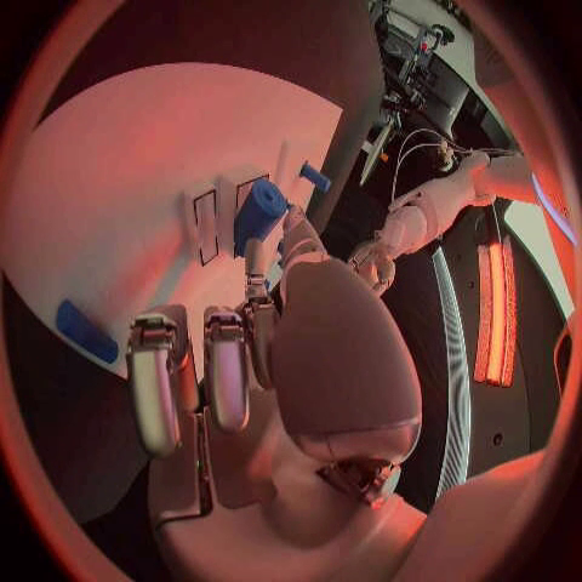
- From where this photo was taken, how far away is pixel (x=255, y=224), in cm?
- 12.6 centimetres
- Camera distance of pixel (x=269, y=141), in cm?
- 13.2 centimetres
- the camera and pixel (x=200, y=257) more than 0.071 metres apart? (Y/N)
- Y
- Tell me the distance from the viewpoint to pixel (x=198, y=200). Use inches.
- 3.6 inches
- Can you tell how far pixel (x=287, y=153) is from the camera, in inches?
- 6.5 inches
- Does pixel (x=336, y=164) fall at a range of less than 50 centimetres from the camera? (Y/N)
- Y
